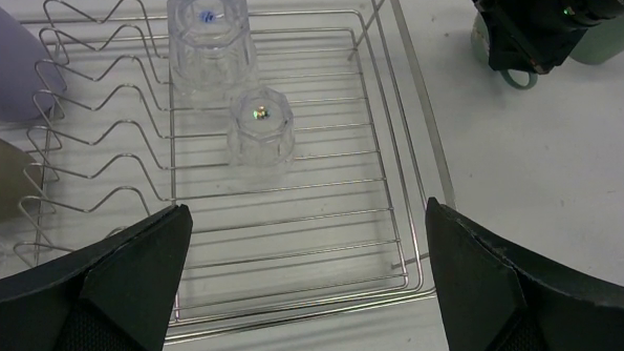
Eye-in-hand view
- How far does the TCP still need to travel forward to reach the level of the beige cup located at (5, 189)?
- Approx. 11.0 centimetres.
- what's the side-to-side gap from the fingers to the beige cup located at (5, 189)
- Looks like 23.2 centimetres left.
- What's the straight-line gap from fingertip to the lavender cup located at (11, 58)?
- Close to 30.8 centimetres.
